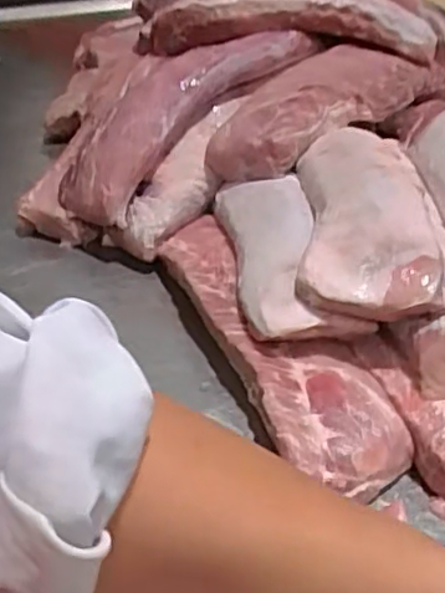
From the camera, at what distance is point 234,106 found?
1.025m

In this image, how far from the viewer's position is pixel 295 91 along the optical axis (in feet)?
3.219

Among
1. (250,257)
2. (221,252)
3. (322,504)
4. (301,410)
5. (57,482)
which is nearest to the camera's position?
(57,482)

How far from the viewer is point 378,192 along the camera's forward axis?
2.550 ft

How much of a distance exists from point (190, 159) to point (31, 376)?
74.3 cm

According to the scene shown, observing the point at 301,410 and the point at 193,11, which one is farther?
the point at 193,11

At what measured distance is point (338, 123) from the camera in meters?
0.996

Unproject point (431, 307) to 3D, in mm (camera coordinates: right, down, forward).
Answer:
(190, 10, 679)

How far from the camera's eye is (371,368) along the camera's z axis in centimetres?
72.0

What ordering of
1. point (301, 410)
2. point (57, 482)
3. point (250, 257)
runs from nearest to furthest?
point (57, 482), point (301, 410), point (250, 257)

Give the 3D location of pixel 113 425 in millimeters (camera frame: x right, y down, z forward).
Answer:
(-37, 45, 256)

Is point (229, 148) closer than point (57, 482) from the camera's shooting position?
No

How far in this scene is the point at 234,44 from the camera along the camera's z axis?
1058 mm

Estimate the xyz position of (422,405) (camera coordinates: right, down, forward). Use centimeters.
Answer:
(18.1, 9.9, 67.6)

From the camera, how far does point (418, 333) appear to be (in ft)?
2.270

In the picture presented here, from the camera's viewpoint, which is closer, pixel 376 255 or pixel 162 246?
pixel 376 255

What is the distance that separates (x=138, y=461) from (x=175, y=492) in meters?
0.019

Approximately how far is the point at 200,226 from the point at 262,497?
0.701 m

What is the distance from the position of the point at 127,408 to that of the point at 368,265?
475 mm

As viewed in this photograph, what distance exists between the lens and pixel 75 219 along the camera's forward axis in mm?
1018

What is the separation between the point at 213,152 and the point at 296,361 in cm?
35.4

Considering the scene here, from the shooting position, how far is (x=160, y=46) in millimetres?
1106

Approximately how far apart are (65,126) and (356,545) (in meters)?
1.130
